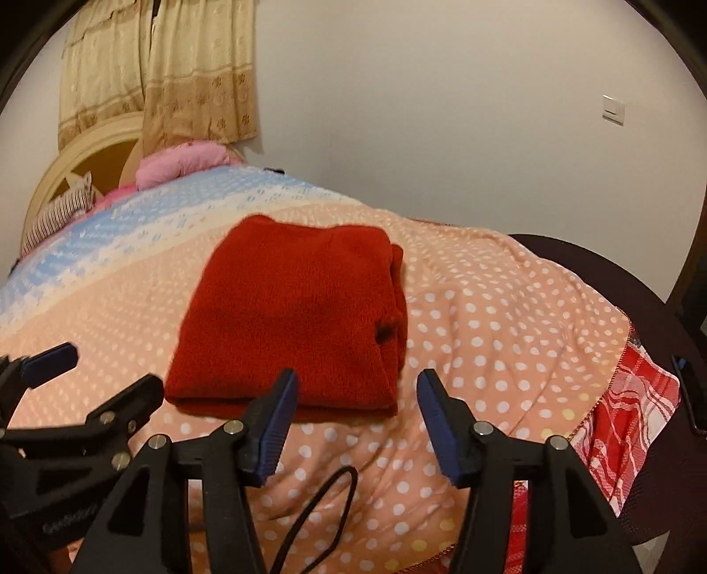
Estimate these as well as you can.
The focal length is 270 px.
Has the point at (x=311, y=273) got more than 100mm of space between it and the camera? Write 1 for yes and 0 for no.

1

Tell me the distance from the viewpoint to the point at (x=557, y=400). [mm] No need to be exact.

167

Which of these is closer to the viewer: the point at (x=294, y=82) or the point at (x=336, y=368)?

point at (x=336, y=368)

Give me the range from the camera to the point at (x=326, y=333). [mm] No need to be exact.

188

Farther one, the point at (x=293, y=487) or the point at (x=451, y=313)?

point at (x=451, y=313)

